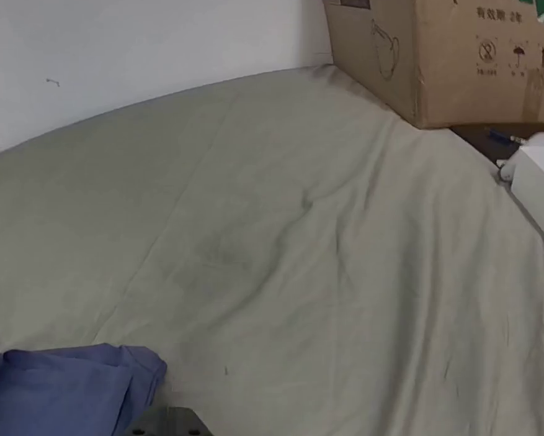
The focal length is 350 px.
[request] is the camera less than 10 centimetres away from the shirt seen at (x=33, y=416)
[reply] no
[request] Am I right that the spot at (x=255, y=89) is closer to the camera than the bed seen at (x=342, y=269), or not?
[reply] no
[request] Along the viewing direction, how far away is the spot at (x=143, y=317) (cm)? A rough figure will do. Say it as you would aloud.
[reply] thirty-two centimetres
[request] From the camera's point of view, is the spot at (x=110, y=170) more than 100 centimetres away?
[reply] no
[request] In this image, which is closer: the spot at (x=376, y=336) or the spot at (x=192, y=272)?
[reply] the spot at (x=376, y=336)
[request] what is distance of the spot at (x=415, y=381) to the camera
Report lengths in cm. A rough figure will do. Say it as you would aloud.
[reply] twenty-four centimetres
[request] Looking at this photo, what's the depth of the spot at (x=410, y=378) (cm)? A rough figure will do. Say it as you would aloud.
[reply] twenty-four centimetres
